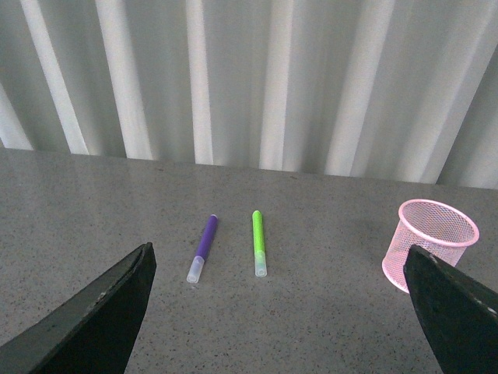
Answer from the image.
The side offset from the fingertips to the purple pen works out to 71 mm to the left.
